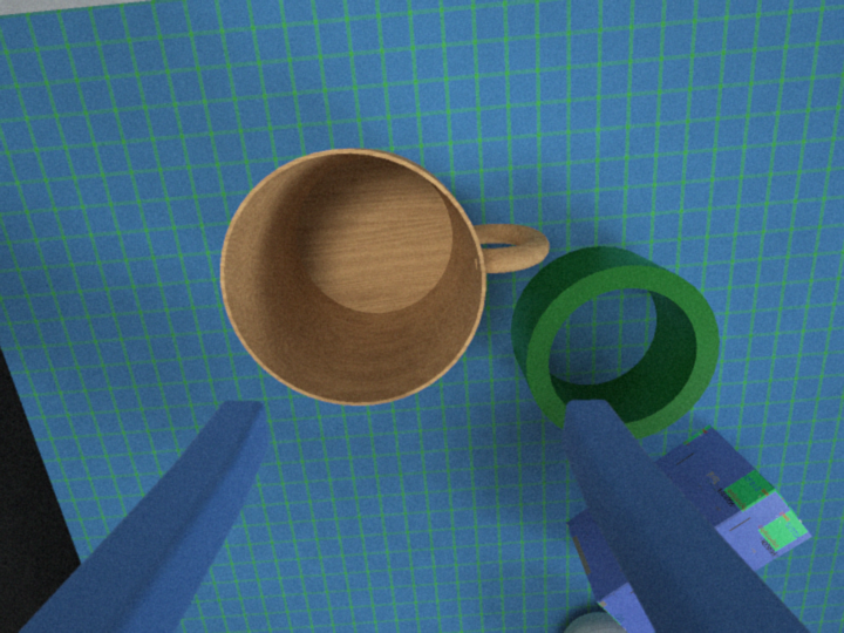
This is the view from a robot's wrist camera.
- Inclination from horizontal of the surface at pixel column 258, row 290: 89°
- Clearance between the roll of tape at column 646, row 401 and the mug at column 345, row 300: 2.7 cm
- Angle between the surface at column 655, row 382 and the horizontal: 90°
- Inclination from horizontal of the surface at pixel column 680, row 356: 90°
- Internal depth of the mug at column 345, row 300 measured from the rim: 10.1 cm
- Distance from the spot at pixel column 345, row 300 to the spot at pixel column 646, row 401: 17.9 cm
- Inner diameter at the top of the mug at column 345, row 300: 9.7 cm
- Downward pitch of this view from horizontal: 71°
